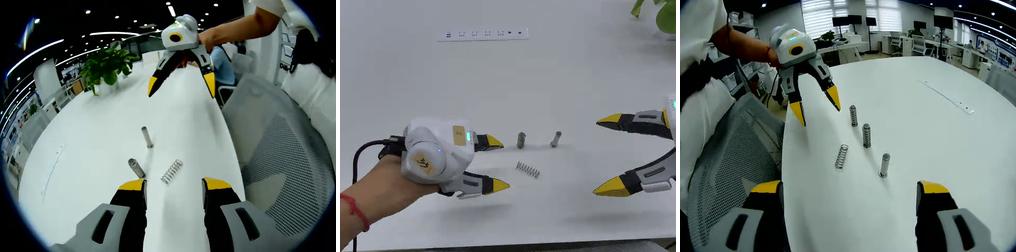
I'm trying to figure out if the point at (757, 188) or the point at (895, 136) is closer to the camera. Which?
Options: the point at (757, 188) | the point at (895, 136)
the point at (757, 188)
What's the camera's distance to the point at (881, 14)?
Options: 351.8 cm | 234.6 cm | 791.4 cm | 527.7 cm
351.8 cm
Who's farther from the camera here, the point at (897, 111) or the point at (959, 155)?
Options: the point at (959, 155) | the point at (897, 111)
the point at (897, 111)
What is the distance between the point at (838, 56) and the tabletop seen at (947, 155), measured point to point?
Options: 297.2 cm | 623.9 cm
297.2 cm
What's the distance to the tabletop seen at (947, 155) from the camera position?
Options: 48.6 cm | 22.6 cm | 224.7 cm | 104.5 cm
22.6 cm
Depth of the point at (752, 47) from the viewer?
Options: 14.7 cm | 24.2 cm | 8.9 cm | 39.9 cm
24.2 cm
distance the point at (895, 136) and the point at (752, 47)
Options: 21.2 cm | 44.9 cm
44.9 cm
